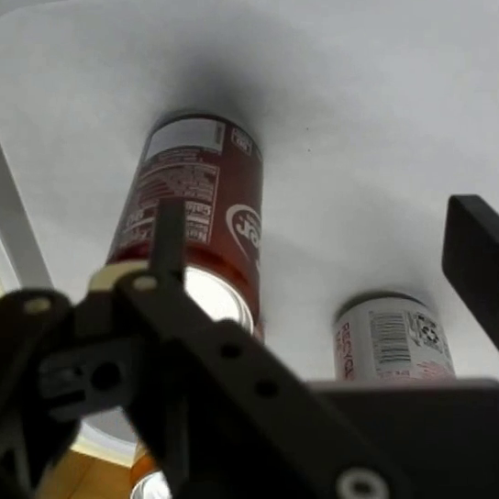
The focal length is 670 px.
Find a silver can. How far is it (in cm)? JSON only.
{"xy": [391, 339], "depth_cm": 32.2}
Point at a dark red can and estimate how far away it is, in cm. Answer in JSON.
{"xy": [199, 167], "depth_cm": 25.6}
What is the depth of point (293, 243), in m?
0.333
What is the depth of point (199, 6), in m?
0.272
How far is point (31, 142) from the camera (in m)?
0.319
